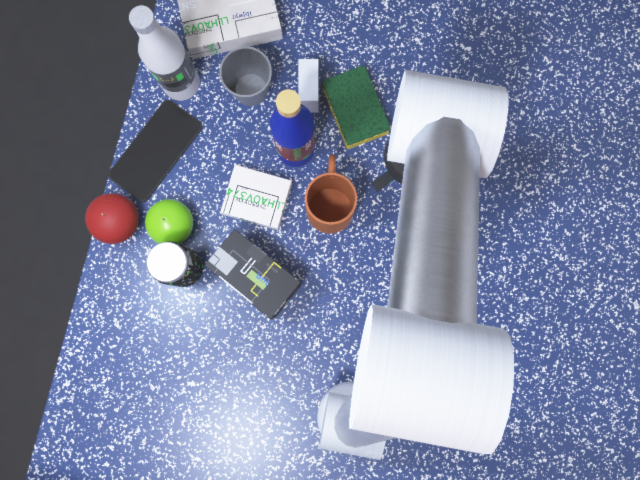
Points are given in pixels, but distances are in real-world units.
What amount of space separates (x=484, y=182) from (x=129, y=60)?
1.379 m

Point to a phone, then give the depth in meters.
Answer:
(155,150), 1.021 meters

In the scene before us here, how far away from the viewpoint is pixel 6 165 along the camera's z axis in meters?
1.980

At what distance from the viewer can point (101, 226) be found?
3.111 feet

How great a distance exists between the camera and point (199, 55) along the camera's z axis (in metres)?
1.036

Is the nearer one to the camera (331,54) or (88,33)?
(331,54)

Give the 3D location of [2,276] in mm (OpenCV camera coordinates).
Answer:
(-939, 108, 1944)

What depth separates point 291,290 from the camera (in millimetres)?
928

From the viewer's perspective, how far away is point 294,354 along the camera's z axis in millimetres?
994

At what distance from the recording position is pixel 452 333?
382 millimetres

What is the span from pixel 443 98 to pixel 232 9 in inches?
23.72

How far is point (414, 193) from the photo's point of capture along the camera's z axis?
0.470 metres

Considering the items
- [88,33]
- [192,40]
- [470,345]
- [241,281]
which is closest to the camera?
[470,345]

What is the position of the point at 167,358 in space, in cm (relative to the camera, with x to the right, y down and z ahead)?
(-23.1, 17.9, 99.4)

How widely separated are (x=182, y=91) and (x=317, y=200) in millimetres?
264

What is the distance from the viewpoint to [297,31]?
1049 millimetres

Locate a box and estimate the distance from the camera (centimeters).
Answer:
(256, 197), 99.4 centimeters

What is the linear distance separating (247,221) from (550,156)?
482 mm

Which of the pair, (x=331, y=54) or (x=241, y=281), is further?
(x=331, y=54)
